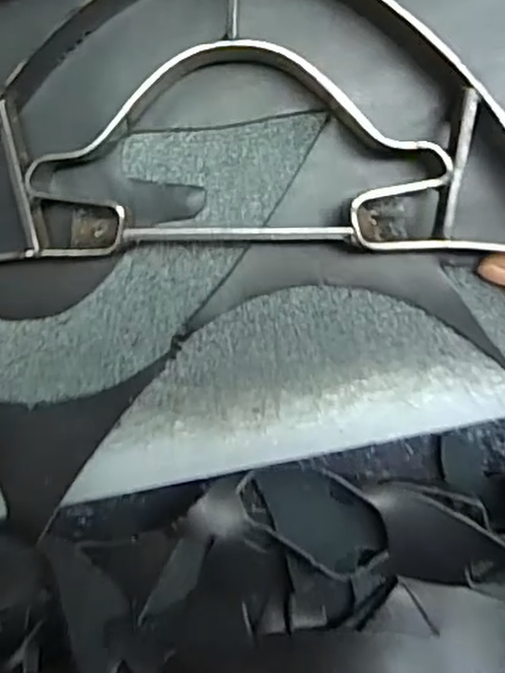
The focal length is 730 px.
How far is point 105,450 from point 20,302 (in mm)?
77

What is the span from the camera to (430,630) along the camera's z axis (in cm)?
35.9

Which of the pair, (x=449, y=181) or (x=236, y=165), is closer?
(x=449, y=181)

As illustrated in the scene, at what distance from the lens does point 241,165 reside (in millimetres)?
313

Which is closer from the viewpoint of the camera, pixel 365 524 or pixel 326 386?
pixel 326 386

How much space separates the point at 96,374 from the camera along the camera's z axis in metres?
0.328

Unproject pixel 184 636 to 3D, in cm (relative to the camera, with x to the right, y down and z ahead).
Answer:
(-3.6, 15.4, 39.2)

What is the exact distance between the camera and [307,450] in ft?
1.099

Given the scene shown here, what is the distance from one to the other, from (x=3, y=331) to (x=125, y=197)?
0.083 m

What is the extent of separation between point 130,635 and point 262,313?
175mm

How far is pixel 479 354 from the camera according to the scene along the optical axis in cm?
32.6

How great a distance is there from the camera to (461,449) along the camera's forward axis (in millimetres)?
364

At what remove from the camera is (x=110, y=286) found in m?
0.321

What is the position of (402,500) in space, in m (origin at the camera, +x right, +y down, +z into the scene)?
(0.070, 0.075, 0.353)

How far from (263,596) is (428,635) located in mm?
79

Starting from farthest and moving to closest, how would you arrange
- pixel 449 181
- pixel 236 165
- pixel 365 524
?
pixel 365 524 > pixel 236 165 > pixel 449 181

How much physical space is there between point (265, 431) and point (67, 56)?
186 mm

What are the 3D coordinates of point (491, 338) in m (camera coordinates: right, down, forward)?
(0.104, 0.000, 0.324)

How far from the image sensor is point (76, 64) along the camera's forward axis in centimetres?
30.1

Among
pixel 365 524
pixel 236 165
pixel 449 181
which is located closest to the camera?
pixel 449 181

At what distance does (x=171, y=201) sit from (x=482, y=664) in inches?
10.11

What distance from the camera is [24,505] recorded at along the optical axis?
0.329 metres

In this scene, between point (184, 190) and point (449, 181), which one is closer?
point (449, 181)
